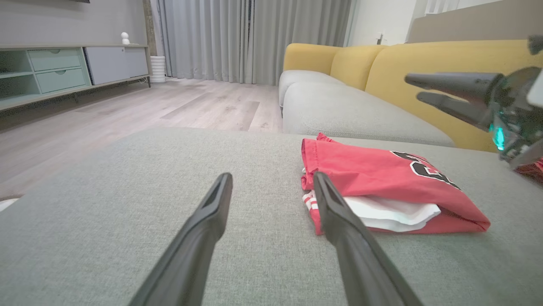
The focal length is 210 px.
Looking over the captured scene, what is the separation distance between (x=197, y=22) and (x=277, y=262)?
13.286 feet

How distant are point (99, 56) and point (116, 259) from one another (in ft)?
7.858

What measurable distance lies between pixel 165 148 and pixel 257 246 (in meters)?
0.267

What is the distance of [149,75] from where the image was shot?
2.637 m

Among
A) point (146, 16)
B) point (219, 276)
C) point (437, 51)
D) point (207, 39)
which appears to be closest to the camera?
point (219, 276)

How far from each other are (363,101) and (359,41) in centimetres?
224.7

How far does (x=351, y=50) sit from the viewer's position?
2028 mm

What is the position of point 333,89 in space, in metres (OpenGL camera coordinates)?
(0.362, 0.422, -1.207)

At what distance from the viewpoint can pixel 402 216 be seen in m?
0.222

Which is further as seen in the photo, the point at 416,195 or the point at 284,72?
the point at 284,72

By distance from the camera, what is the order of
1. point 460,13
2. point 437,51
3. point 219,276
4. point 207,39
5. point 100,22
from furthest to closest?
point 207,39 > point 100,22 > point 460,13 > point 437,51 > point 219,276

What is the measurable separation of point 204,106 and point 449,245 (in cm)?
212.4

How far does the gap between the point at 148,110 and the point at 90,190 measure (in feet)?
6.073

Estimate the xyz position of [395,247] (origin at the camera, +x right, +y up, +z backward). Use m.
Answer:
(0.127, -0.088, -0.208)

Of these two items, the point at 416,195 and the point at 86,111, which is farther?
the point at 86,111

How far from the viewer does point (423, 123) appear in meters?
0.767

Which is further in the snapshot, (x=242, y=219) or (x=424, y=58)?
(x=424, y=58)

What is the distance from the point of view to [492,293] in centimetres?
17.5

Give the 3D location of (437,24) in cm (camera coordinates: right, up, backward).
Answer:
(108.0, 89.0, -128.6)

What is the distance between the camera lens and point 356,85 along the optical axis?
1.743 m

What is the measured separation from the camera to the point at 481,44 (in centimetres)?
70.8

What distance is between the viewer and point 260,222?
8.88 inches

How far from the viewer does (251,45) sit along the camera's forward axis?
3404 mm
